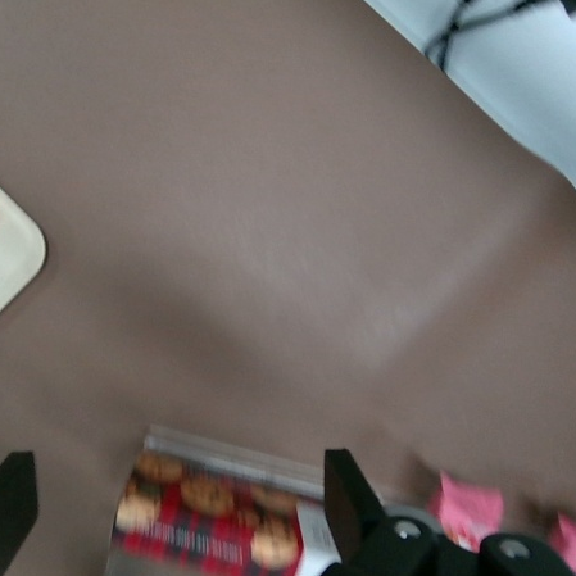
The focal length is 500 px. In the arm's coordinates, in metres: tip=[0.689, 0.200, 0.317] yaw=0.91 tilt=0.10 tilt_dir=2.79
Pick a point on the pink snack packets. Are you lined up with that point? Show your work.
Pink snack packets: at (467, 506)
Where the gripper would land: (219, 330)
Offset right in the image ≈ 0.212 m
Offset up in the image ≈ -0.149 m
Image right, in the arm's axes = (cos(yaw), sin(yaw)) = (cos(0.91), sin(0.91)) = (0.614, 0.790)
Image up, in the arm's axes = (-sin(yaw), cos(yaw)) = (-0.790, 0.614)
Move = offset right × image right + offset up × image up = 0.212 × (0.614, 0.790) + (-0.149) × (-0.790, 0.614) = (0.248, 0.076) m
Target = tip + move = (0.689, 0.200) + (0.248, 0.076) = (0.937, 0.276) m
Length of the move = √(0.248² + 0.076²) = 0.259 m
Lined up (within 0.02 m)? 0.259 ≥ 0.02, so no
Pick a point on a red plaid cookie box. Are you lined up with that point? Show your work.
Red plaid cookie box: at (218, 522)
Where the gripper would land: (219, 330)
Offset right in the image ≈ 0.000 m
Offset up in the image ≈ -0.135 m
Image right, in the arm's axes = (cos(yaw), sin(yaw)) = (cos(0.91), sin(0.91)) = (0.614, 0.790)
Image up, in the arm's axes = (-sin(yaw), cos(yaw)) = (-0.790, 0.614)
Move = offset right × image right + offset up × image up = 0.000 × (0.614, 0.790) + (-0.135) × (-0.790, 0.614) = (0.107, -0.083) m
Target = tip + move = (0.689, 0.200) + (0.107, -0.083) = (0.796, 0.117) m
Length of the move = √(0.107² + (-0.083)²) = 0.135 m
Lined up (within 0.02 m)? 0.135 ≥ 0.02, so no
